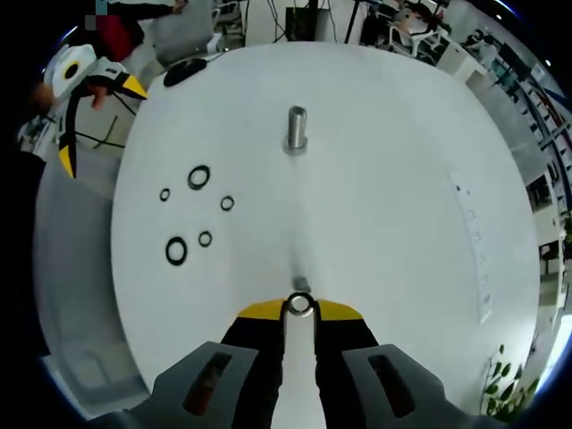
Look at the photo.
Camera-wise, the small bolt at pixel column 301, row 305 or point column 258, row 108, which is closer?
the small bolt at pixel column 301, row 305

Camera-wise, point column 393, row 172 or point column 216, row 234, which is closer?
point column 216, row 234

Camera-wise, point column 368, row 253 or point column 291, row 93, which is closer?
point column 368, row 253

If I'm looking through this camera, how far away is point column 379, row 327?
17.7 centimeters

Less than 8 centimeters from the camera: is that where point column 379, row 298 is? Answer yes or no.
no

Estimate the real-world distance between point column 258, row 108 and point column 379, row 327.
34.0 centimeters

